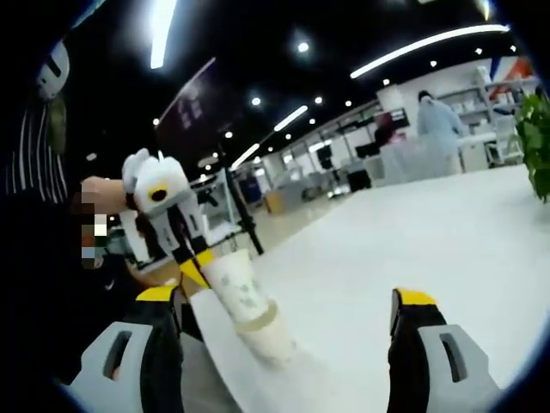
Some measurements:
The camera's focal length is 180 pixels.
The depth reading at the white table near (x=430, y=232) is fifteen inches.
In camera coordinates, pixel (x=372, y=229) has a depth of twenty-three inches.
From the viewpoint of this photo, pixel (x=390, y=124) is ninety-one inches away.
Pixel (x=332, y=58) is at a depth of ninety-seven inches.
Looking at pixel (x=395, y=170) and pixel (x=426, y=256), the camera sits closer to pixel (x=426, y=256).
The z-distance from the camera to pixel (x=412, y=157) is thirty-four inches.
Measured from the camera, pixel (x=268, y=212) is two hundred twenty-seven inches away.
